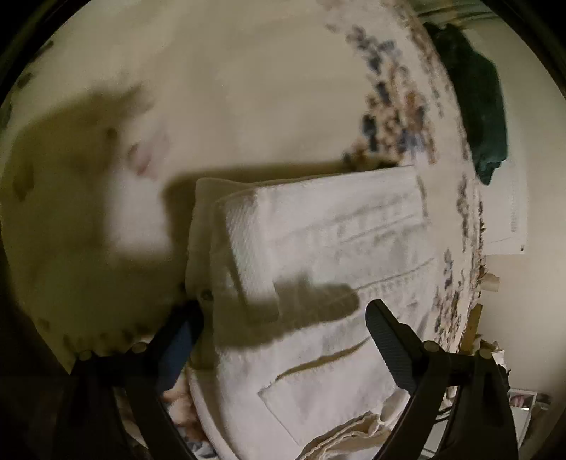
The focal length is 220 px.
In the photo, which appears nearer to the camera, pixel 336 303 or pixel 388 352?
pixel 388 352

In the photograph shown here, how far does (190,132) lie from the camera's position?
0.265 ft

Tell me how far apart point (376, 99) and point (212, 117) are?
0.142m

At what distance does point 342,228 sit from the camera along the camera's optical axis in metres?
0.115

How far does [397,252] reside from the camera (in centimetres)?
13.5

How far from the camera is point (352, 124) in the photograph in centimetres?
13.2

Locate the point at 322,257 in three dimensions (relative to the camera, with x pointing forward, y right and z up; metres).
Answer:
(0.114, 0.020, -0.009)

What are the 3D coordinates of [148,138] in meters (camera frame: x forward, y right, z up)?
(0.071, -0.058, 0.043)

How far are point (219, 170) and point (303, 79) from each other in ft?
0.263

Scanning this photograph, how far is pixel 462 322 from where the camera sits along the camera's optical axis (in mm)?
489

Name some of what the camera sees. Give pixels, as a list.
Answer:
- dark green garment [478,103]

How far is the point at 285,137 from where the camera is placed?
10.6 cm

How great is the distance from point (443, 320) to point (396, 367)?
12.18 inches

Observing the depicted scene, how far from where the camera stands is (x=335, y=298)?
115mm

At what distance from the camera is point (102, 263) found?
6.8 cm

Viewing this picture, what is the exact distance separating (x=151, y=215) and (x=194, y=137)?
0.126ft

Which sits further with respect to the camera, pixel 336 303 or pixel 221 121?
pixel 336 303
